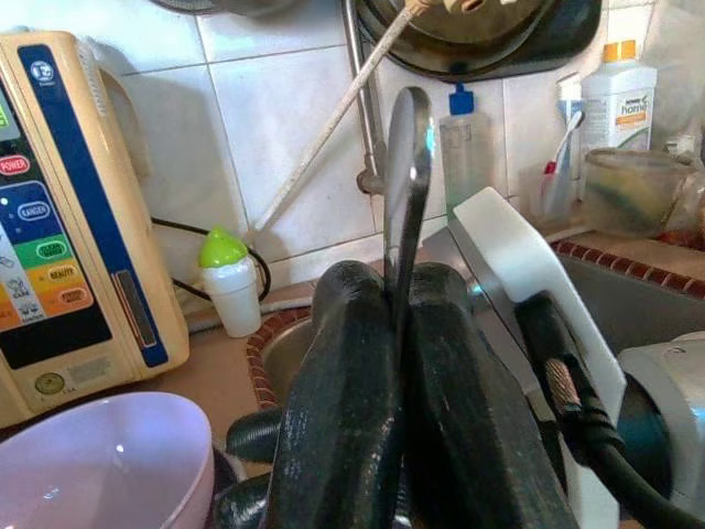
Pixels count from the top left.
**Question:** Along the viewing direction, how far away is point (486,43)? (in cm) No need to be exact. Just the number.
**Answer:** 52

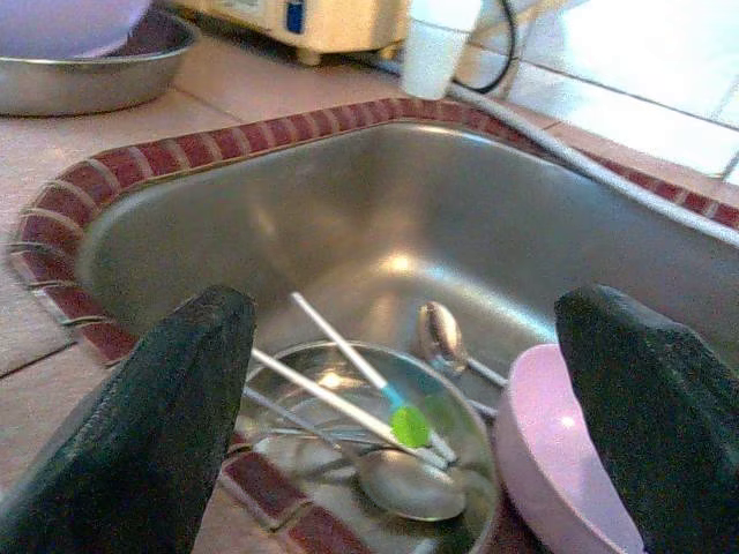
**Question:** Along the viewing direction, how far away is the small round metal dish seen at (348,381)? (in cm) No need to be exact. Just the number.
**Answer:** 30

